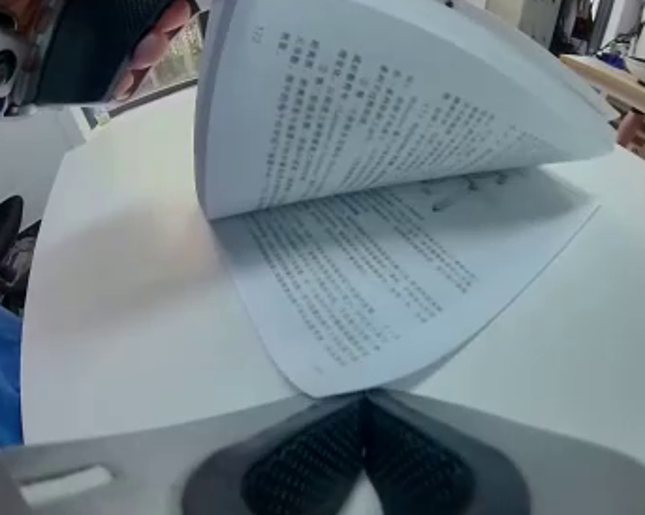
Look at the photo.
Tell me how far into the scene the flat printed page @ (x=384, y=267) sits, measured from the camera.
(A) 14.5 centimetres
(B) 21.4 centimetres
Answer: A
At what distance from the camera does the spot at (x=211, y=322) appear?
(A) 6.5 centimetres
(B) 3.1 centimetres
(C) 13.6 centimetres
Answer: C
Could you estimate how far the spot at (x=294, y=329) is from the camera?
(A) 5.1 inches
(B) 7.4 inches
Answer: A
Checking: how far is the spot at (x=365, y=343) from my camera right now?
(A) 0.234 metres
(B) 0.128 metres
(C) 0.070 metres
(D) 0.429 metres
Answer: B
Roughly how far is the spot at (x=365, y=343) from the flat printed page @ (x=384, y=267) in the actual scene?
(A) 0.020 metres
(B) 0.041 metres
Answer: B
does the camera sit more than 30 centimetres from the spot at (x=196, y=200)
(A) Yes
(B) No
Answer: B
